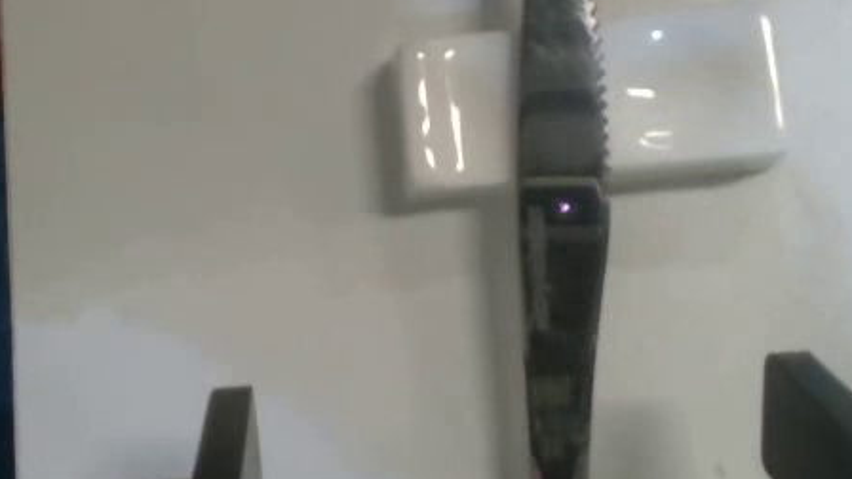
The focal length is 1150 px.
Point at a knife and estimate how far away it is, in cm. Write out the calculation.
Pixel: (561, 94)
Edge pixels: (520, 211), (607, 209)
Size in the image = sqrt((607 - 520)**2 + (211 - 209)**2) = 87 px
Physical size ~ 1.6 cm
Depth = focal length * physical size / size in the image = 1150 * 1.6 / 87 = 21.1 cm
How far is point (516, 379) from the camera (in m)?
0.233
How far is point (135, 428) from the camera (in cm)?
24.1
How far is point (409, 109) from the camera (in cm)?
22.7
